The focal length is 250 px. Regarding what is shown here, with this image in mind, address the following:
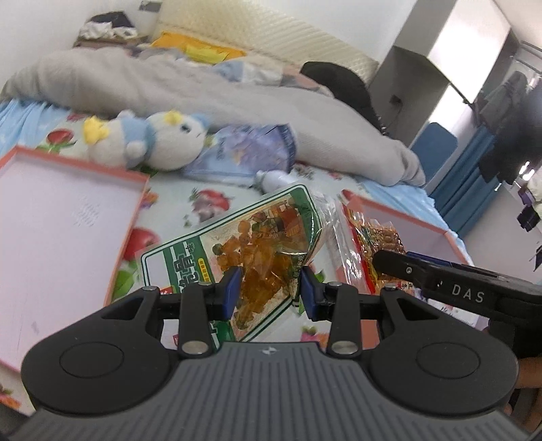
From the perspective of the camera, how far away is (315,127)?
0.79 m

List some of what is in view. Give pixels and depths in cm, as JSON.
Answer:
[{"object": "bed sheet", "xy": [190, 190], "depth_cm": 45.7}]

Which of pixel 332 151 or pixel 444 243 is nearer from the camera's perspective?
pixel 444 243

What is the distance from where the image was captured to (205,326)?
70 mm

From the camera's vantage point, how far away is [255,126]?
1.953 feet

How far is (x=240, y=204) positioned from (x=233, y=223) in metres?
0.32

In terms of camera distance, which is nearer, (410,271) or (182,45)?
(410,271)

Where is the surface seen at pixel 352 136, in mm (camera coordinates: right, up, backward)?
(295, 276, -855)

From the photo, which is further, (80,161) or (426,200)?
(426,200)

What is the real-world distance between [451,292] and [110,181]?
0.47 m

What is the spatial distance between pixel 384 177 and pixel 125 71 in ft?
3.02

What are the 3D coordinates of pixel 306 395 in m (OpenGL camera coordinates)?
(0.008, -0.039, -0.043)

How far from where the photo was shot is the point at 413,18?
1405 millimetres

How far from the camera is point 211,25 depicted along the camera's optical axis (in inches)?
56.64

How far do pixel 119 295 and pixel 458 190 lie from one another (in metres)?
2.77

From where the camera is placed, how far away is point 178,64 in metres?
0.70

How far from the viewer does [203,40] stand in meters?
1.47

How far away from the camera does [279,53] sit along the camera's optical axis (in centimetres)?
166.5
